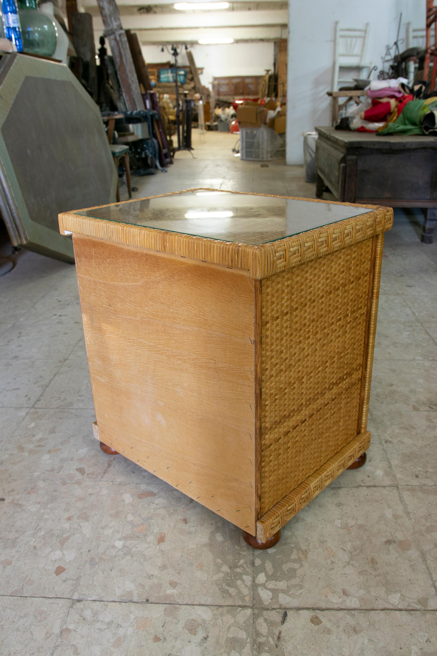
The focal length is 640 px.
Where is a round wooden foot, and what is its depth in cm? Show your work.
Pixel: (261, 544)
Edge pixels: (243, 539), (278, 541)
Size in pixels = sqrt((278 - 243)^2 + (541 - 539)^2) = 35 px
Real size: about 5.5 cm
Distance from the camera = focal length * real size / size in pixels = 640 * 5.5 / 35 = 100.6 cm
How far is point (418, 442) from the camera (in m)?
1.234
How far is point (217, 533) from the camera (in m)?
1.034
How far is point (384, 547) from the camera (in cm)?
99.4
